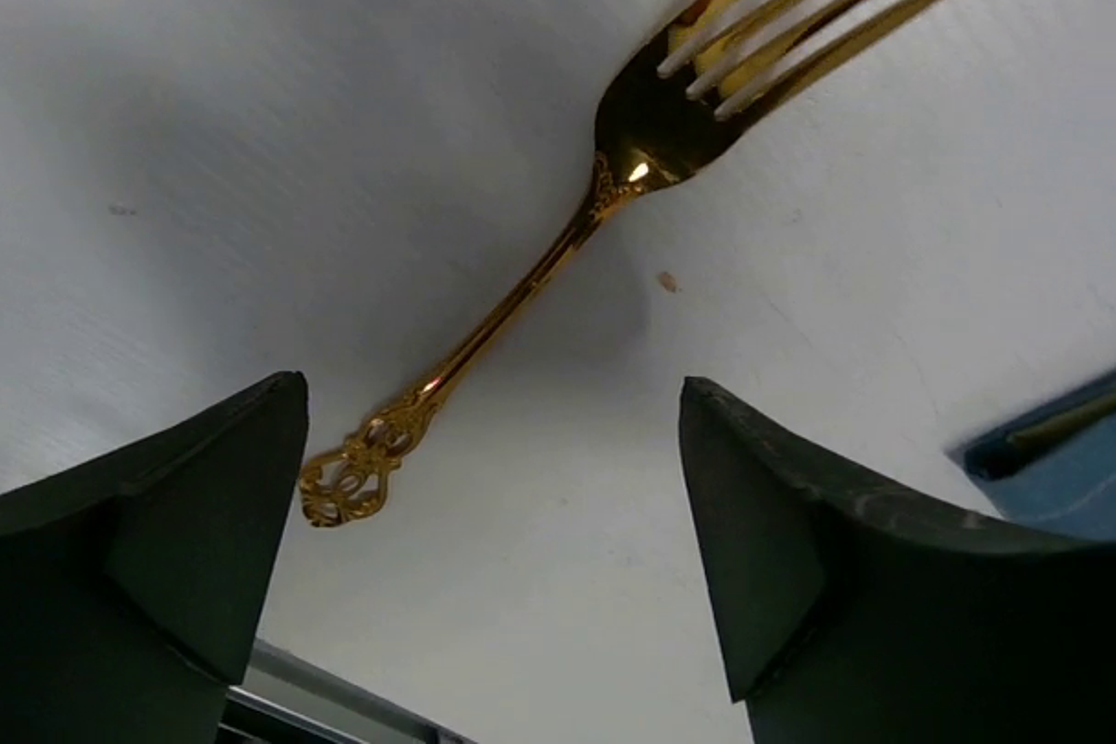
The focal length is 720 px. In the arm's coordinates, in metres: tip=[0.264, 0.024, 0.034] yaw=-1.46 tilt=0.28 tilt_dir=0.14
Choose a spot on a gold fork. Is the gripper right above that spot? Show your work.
Gold fork: pixel (547, 258)
Going straight down, the gripper lands at: (493, 326)
Gap right in the image ≈ 0.012 m
Gap up in the image ≈ 0.020 m
Image right, in the arm's axes = (cos(yaw), sin(yaw)) = (cos(-1.46), sin(-1.46)) = (0.111, -0.994)
Image up, in the arm's axes = (-sin(yaw), cos(yaw)) = (0.994, 0.111)
Move = gap right · image right + gap up · image up = 0.012 · (0.111, -0.994) + 0.020 · (0.994, 0.111) = (0.021, -0.010) m
Goal = tip + move = (0.264, 0.024) + (0.021, -0.010) = (0.285, 0.014) m
Length of the move = √(0.021² + (-0.010)²) = 0.023 m
Lined up (within 0.02 m)? 0.023 ≥ 0.02, so no
